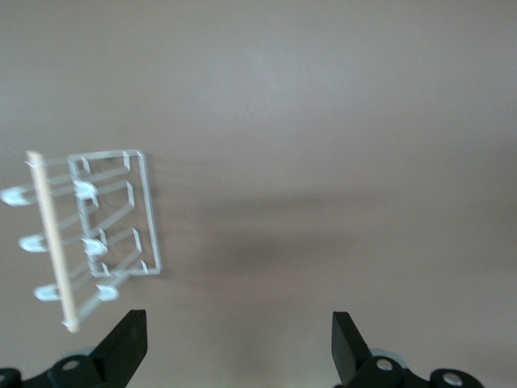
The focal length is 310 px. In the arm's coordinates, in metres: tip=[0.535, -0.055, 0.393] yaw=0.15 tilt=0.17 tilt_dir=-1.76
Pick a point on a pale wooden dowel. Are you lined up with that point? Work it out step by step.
Pale wooden dowel: at (44, 191)
Going straight down, the gripper lands at: (267, 176)
Error right in the image ~ -0.281 m
Error up in the image ~ 0.016 m (as if seen from straight overhead; perspective puts the point's pixel below the landing spot)
Image right, in the arm's axes = (cos(yaw), sin(yaw)) = (cos(0.15), sin(0.15)) = (0.989, 0.149)
Image up, in the arm's axes = (-sin(yaw), cos(yaw)) = (-0.149, 0.989)
Move = error right * image right + error up * image up = -0.281 * (0.989, 0.149) + 0.016 * (-0.149, 0.989) = (-0.280, -0.026) m
New position = tip + move = (0.535, -0.055) + (-0.280, -0.026) = (0.255, -0.081) m
Length of the move = sqrt((-0.280)**2 + (-0.026)**2) = 0.281 m
Lined up (within 0.02 m)? 0.281 >= 0.02, so no
